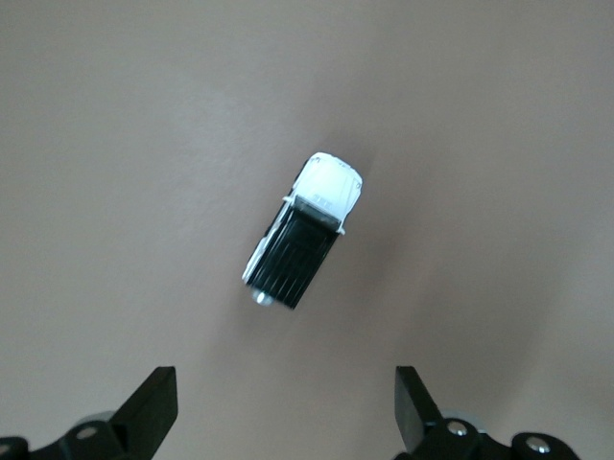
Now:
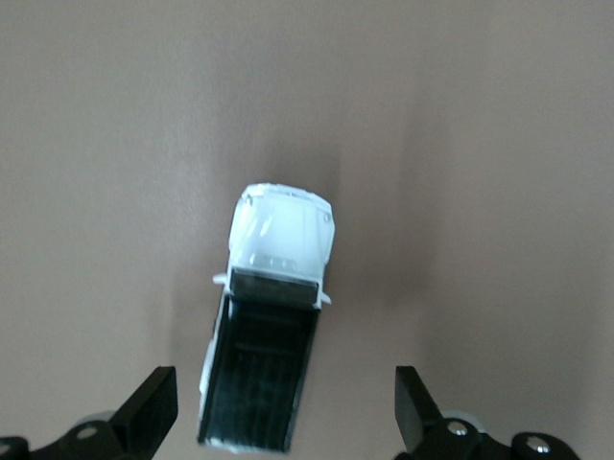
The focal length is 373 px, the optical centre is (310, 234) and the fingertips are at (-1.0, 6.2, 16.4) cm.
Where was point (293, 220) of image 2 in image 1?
[338, 180]
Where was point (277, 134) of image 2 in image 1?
[343, 127]
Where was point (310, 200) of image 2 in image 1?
[351, 172]
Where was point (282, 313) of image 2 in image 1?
[317, 225]
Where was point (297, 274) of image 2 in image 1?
[331, 212]
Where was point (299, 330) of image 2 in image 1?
[324, 240]
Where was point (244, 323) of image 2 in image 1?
[297, 224]
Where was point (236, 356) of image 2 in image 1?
[286, 243]
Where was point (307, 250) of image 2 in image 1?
[340, 200]
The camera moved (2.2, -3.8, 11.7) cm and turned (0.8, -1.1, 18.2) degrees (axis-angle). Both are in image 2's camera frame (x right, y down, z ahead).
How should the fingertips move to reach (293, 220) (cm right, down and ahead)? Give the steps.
Same point in image 1: (338, 180)
Lens distortion: small
Without the rotation = (338, 180) rotated by (-0.8, 1.1, -18.2) degrees = (328, 178)
Disparity in y = 178 − 220 = -42 px
Pixels from centre = 178 − 234 = -56 px
Depth = (focal length × move down − pixels from centre × move ahead) ÷ disparity = (373 × (-3.8) − (-56) × 11.7) ÷ (-42) = (-1417.4 − (-655.2)) ÷ (-42) = -762.2 ÷ (-42) = 18.1 cm
Right of the camera = (x − centre x) × depth ÷ focal length = (293 − 310) × 18.1 ÷ 373 = -0.8 cm
Down from the camera = (y − centre y) × depth ÷ focal length = (220 − 234) × 18.1 ÷ 373 = -0.7 cm
From the fingertips = (right, down, depth) − fingertips = (-0.8, -0.7, 18.1) − (-1.0, 6.2, 16.4) = (0.2, -6.9, 1.7) cm
Would the fingertips close on that exact spot? no
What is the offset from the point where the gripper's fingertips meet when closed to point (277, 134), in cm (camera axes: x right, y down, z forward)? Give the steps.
Same point in image 1: (343, 127)
Lens distortion: small
Without the rotation = (343, 127) rotated by (-0.8, 1.1, -18.2) degrees = (316, 126)
Disparity in x = 316 − 277 = 39 px
Pixels from centre = 316 − 310 = 6 px
Depth = (focal length × move right − pixels from centre × move ahead) ÷ disparity = (373 × 2.2 − 6 × 11.7) ÷ 39 = (820.6 − 70.2) ÷ 39 = 750.4 ÷ 39 = 19.2 cm
Right of the camera = (x − centre x) × depth ÷ focal length = (277 − 310) × 19.2 ÷ 373 = -1.7 cm
Down from the camera = (y − centre y) × depth ÷ focal length = (134 − 234) × 19.2 ÷ 373 = -5.1 cm
From the fingertips = (right, down, depth) − fingertips = (-1.7, -5.1, 19.2) − (-1.0, 6.2, 16.4) = (-0.7, -11.3, 2.8) cm
Would the fingertips close on that exact spot? no
